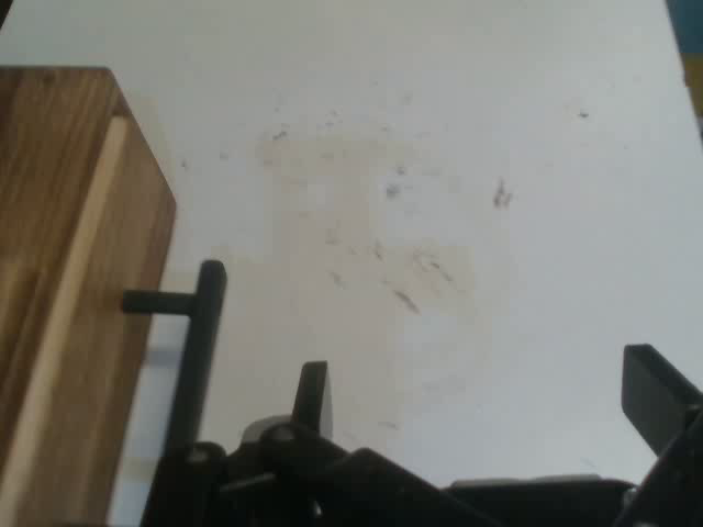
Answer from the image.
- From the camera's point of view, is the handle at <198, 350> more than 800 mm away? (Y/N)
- N
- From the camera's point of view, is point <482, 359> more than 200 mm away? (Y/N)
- Y
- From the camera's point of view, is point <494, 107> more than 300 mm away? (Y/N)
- Y
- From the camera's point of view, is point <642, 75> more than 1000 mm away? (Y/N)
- N
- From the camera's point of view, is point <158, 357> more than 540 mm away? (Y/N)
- N
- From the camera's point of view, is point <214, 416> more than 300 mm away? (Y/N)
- Y
